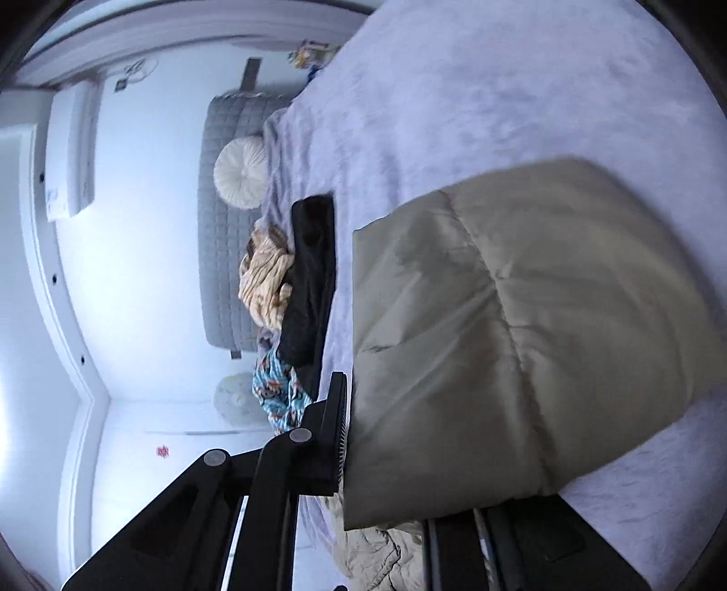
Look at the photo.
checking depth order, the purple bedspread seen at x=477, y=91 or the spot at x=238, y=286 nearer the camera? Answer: the purple bedspread seen at x=477, y=91
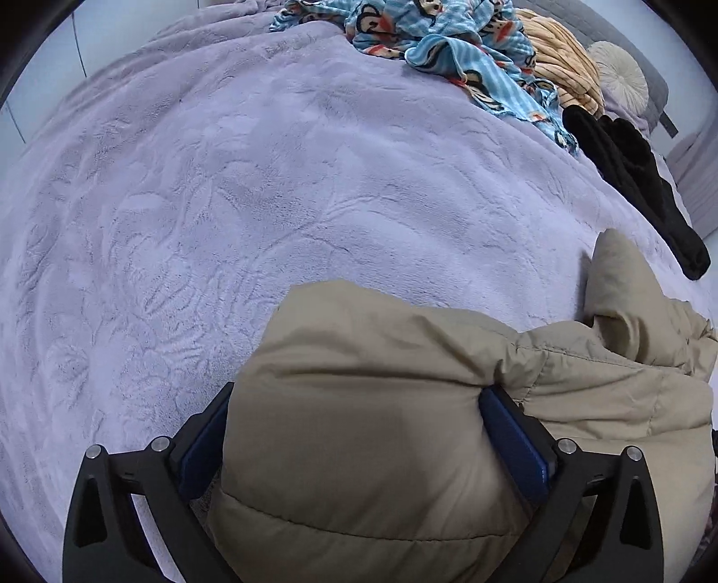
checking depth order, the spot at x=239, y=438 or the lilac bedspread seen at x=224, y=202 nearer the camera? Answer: the spot at x=239, y=438
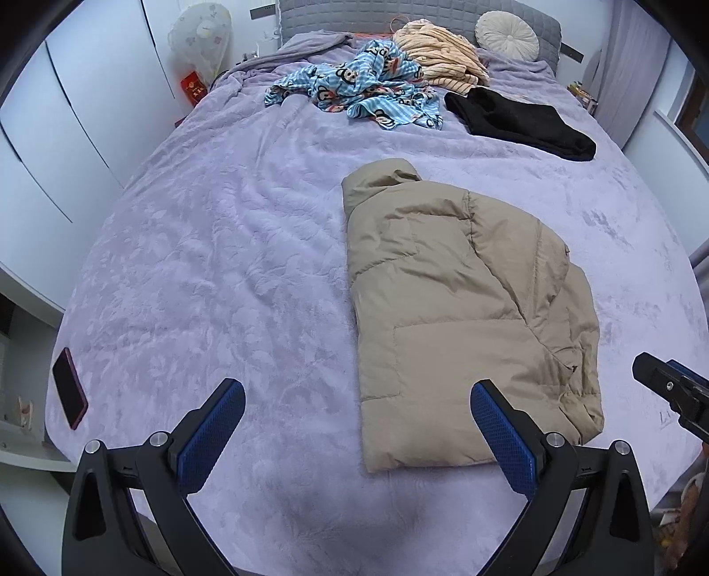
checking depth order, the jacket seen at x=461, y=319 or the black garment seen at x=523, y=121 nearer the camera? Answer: the jacket
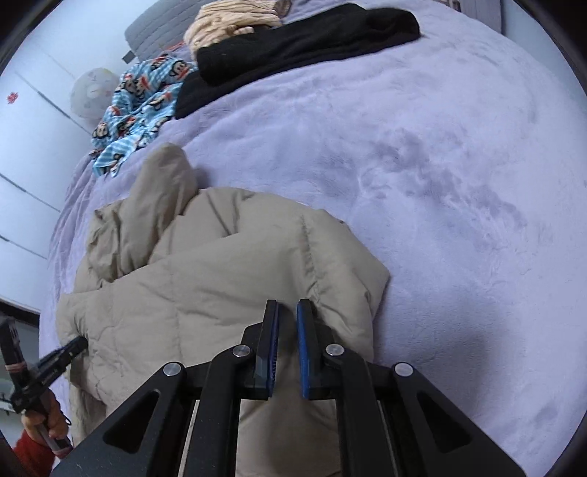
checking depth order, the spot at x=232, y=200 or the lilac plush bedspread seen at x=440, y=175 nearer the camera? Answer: the lilac plush bedspread seen at x=440, y=175
